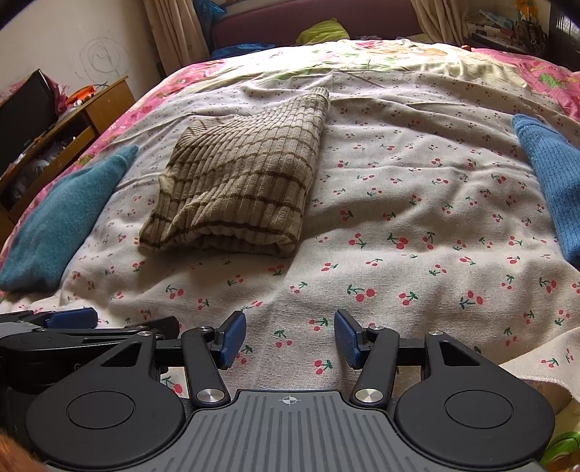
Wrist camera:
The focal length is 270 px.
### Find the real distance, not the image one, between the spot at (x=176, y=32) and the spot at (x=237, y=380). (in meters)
2.502 metres.

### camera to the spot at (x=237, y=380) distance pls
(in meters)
0.158 metres.

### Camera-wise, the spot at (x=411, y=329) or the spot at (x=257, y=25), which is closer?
The spot at (x=411, y=329).

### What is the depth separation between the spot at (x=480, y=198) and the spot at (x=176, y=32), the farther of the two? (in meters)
1.316 metres.

